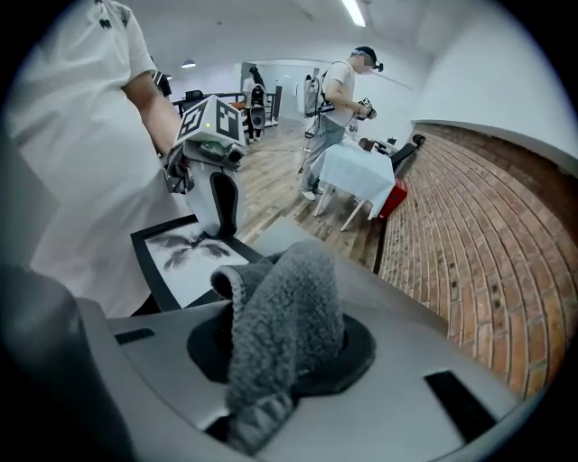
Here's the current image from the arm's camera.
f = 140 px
[request] Depth estimate for pixel x=195, y=302, please. Measure in m. Reply in plain English.
[reply] Maybe 0.09 m.
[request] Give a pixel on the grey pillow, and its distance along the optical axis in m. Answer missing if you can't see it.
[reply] missing
[request] Does this frame include the white-draped table?
[reply] Yep.
[request] Along the viewing direction, how far away is pixel x=396, y=217 in m? Reply in plain English.
[reply] Somewhere near 1.38 m.
